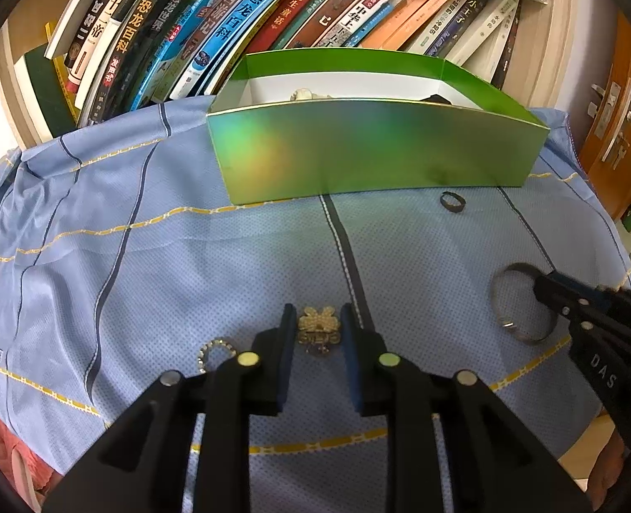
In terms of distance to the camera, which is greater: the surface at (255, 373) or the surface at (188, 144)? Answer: The surface at (188, 144).
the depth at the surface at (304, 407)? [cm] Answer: 10.6cm.
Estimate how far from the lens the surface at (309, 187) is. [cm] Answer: 17.4cm.
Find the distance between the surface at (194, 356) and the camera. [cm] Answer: 11.7cm.
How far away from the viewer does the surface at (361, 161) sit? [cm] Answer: 16.0cm.
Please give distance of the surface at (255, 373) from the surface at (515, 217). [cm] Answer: 22.7cm.
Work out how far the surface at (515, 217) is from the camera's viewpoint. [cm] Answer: 17.1cm.
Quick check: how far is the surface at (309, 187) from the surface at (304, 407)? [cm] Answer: 13.6cm.
